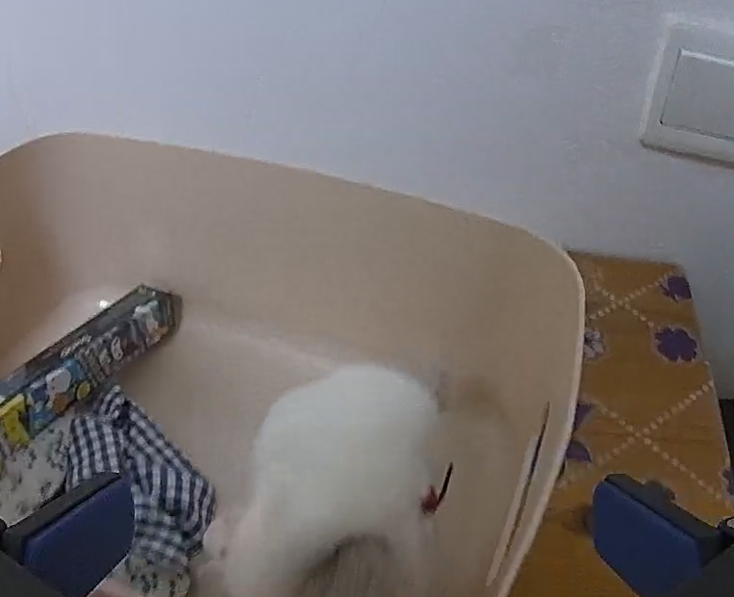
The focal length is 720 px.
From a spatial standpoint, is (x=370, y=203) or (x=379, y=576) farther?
(x=370, y=203)

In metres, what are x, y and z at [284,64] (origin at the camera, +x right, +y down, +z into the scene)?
(-0.051, -0.141, 0.416)

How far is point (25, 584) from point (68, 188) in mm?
319

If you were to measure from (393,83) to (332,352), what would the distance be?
16.3cm

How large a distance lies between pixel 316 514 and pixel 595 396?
221 mm

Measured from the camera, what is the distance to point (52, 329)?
37.6cm

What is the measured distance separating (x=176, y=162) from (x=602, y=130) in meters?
0.242

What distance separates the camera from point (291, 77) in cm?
42.0

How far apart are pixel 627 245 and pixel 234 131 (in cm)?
26.3

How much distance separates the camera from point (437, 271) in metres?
0.326

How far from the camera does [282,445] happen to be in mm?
207

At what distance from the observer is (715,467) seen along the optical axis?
1.077 feet

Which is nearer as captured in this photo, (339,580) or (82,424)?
(339,580)

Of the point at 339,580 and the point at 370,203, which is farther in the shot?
the point at 370,203

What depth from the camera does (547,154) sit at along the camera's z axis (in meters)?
0.419

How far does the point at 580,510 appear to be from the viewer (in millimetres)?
314

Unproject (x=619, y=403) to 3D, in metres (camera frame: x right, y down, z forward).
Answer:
(0.133, 0.056, 0.360)

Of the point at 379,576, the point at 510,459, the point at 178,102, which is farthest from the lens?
the point at 178,102

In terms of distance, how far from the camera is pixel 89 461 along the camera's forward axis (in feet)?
0.973

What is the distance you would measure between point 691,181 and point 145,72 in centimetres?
34.9

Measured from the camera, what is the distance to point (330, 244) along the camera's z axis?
337 mm

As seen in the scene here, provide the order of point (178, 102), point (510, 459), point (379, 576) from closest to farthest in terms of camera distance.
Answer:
point (379, 576) < point (510, 459) < point (178, 102)

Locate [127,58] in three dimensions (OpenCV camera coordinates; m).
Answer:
(-0.154, -0.154, 0.425)
